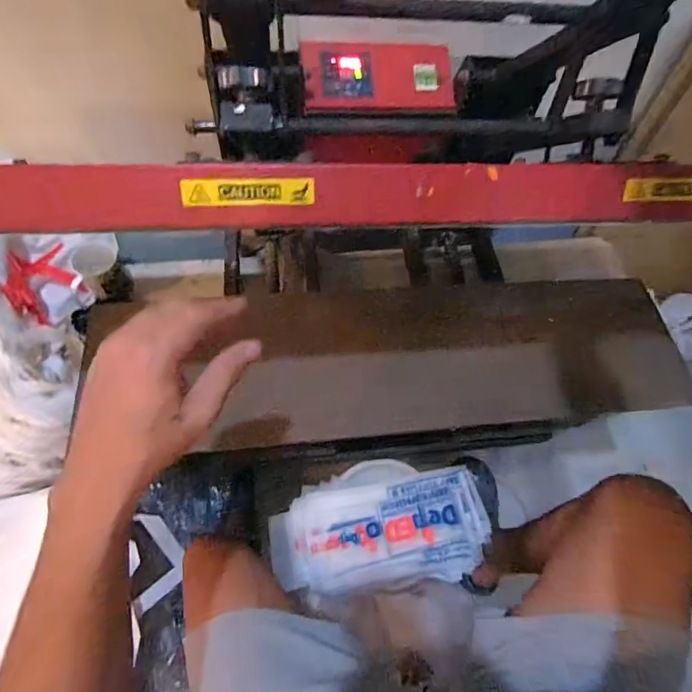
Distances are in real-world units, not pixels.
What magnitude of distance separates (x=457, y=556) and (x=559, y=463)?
615mm

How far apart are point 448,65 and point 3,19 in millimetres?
799

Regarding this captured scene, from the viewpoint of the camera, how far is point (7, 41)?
802 millimetres

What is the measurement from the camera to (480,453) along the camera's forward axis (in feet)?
3.760

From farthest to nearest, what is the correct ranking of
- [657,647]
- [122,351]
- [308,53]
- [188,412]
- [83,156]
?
[83,156] → [308,53] → [657,647] → [188,412] → [122,351]

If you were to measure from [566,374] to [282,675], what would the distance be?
777mm

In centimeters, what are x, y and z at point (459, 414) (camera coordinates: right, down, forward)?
(28.0, 16.9, 107.3)

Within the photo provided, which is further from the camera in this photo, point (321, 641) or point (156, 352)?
point (321, 641)

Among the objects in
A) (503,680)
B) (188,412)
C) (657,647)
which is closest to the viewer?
(188,412)

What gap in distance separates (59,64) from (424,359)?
3.169 feet

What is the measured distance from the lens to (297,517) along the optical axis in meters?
0.719

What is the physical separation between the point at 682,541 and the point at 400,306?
65.6cm

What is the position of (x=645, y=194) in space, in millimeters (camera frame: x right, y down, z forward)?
(290, -147, 422)

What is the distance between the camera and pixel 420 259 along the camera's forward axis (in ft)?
3.266

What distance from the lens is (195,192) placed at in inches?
14.38

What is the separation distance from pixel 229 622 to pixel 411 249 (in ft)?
2.562

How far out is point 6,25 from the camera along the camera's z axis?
790 mm

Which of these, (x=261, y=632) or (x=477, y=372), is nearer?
(x=261, y=632)

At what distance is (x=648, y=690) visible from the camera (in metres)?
0.453

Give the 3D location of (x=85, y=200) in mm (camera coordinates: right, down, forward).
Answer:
(-229, -128, 383)

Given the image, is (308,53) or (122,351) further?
(308,53)

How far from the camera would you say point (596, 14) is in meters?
0.459

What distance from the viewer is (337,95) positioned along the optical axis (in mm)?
711
